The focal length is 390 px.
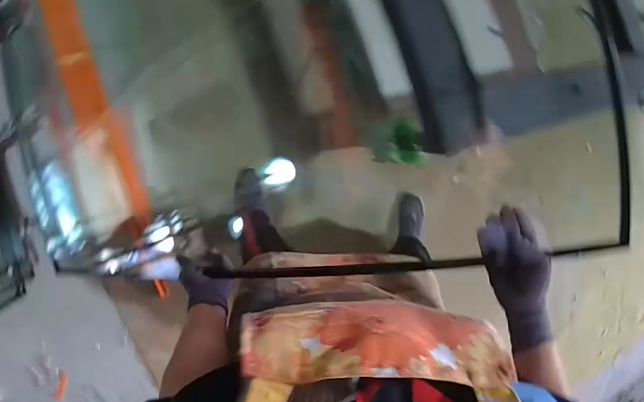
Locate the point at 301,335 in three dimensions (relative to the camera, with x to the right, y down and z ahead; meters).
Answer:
(-0.011, 0.092, 0.256)

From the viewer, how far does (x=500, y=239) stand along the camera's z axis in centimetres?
47.9

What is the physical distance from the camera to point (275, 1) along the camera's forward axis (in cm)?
117.4

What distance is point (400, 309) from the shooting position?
27.4cm

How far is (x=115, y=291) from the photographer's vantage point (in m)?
1.21

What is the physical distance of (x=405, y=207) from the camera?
1234 mm

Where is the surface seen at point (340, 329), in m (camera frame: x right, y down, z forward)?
(0.015, 0.088, 0.257)

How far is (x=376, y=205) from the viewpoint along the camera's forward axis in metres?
1.28

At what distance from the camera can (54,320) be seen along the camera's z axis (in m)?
1.16

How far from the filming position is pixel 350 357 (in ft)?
0.76

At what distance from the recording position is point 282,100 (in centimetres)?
127.1

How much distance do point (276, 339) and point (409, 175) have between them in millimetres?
1100

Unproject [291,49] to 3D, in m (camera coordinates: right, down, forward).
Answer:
(-0.082, -0.506, 1.223)
